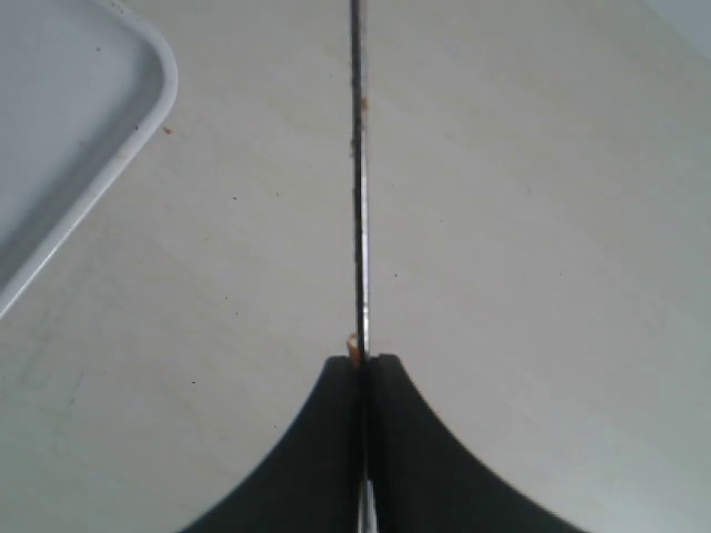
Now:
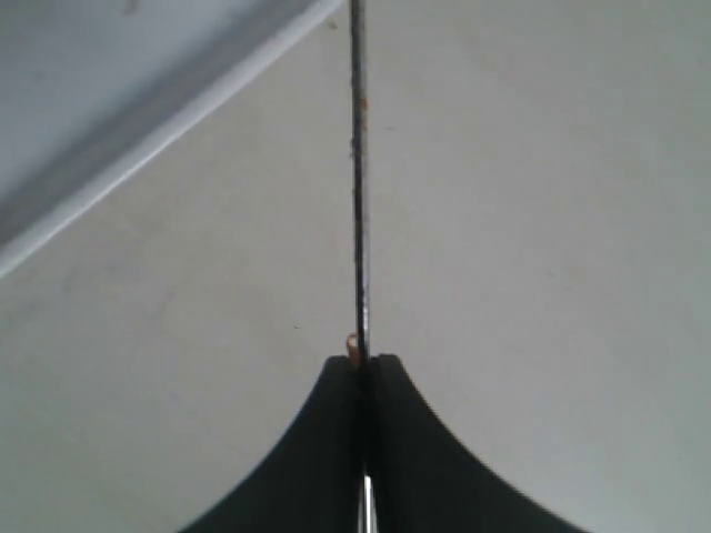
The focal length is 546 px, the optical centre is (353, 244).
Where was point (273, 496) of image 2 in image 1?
on the gripper
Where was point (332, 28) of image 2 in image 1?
[160, 134]
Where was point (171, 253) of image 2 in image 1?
[70, 352]
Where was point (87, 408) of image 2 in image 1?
[30, 503]
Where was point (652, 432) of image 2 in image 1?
[524, 377]
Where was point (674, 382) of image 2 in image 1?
[530, 331]
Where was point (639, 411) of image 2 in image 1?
[508, 363]
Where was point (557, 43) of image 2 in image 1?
[349, 96]
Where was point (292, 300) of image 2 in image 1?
[186, 359]
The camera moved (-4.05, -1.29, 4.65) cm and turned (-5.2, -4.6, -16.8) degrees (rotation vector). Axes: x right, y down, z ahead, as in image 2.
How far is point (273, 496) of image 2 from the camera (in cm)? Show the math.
Match in image 1: it moves with the camera, so can't triangulate
Depth ≈ 6.9 cm
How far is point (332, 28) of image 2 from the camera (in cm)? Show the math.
Match in image 1: (160, 134)
Lens distortion: small
Corrected for the turn = (160, 134) rotated by (5.2, 4.6, 16.8) degrees = (250, 40)
Disparity in x = 250 − 332 = -82 px
Pixels from centre = 250 − 353 = -103 px
Depth = (focal length × move right − pixels from centre × move ahead) ÷ disparity = (546 × (-4.05) − (-103) × 4.65) ÷ (-82) = (-2211.3 − (-478.95)) ÷ (-82) = -1732.35 ÷ (-82) = 21.1 cm
